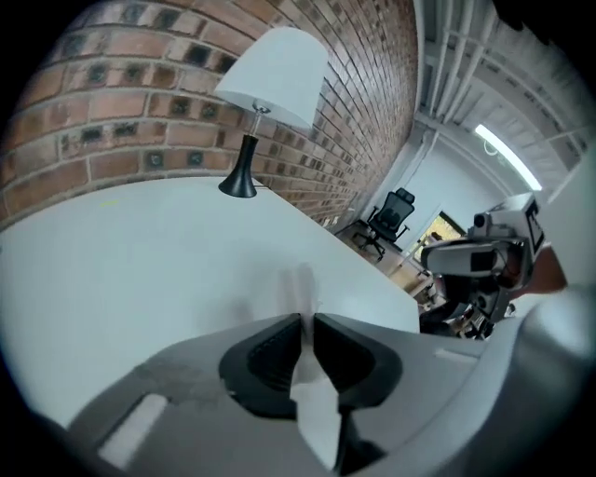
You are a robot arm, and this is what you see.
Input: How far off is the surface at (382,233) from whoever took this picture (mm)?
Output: 1996 millimetres
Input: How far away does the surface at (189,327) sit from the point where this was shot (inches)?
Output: 3.7 inches
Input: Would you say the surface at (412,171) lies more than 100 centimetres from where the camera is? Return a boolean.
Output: True
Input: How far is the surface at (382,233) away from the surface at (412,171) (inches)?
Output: 59.8 inches
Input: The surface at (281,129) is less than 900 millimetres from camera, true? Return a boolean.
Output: True
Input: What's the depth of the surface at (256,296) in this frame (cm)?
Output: 14.7 centimetres
